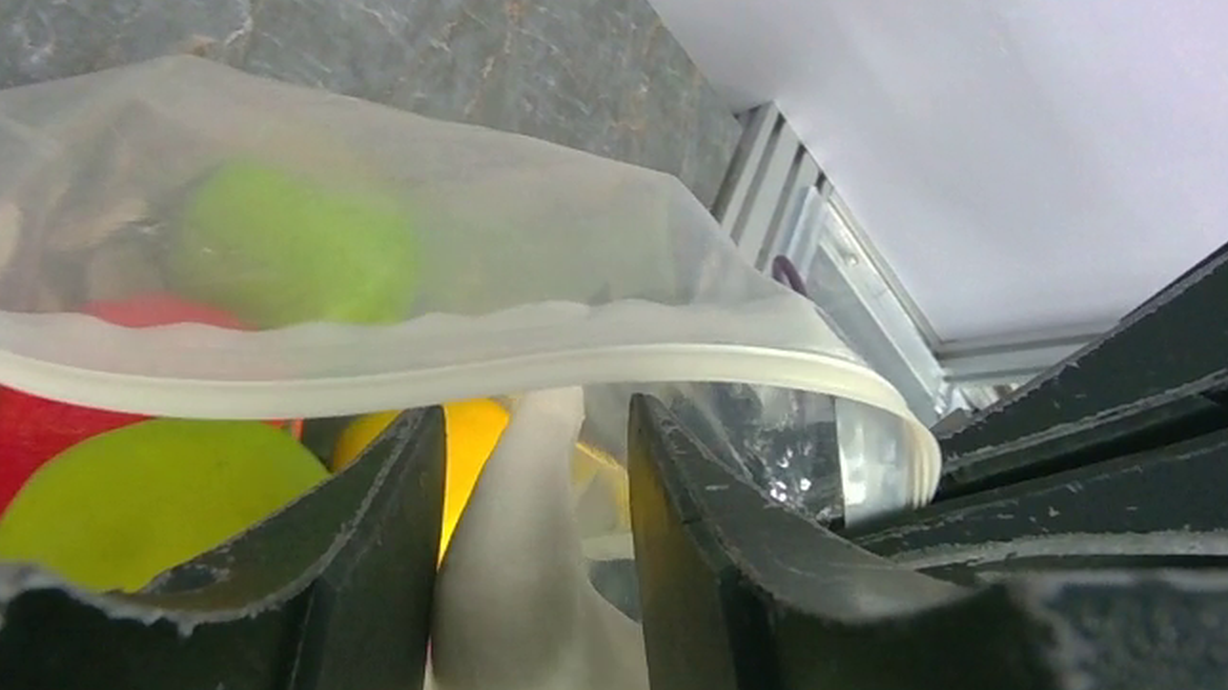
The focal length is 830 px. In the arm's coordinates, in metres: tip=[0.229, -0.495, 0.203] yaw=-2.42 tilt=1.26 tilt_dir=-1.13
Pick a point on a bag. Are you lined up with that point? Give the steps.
Bag: pixel (90, 172)
Going straight down, the gripper lands at: (190, 473)
Gap right in the image ≈ -0.046 m
Gap up in the image ≈ 0.098 m
Image right, in the arm's axes = (cos(yaw), sin(yaw)) = (cos(-2.42), sin(-2.42)) = (-0.751, -0.661)
Image up, in the arm's axes = (-sin(yaw), cos(yaw)) = (0.661, -0.751)
Move = gap right * image right + gap up * image up = -0.046 * (-0.751, -0.661) + 0.098 * (0.661, -0.751) = (0.099, -0.043) m
Target = tip + move = (0.229, -0.495) + (0.099, -0.043) = (0.328, -0.538) m
Length of the move = sqrt(0.099^2 + (-0.043)^2) = 0.108 m
Lined up (within 0.02 m)? 0.108 >= 0.02, so no
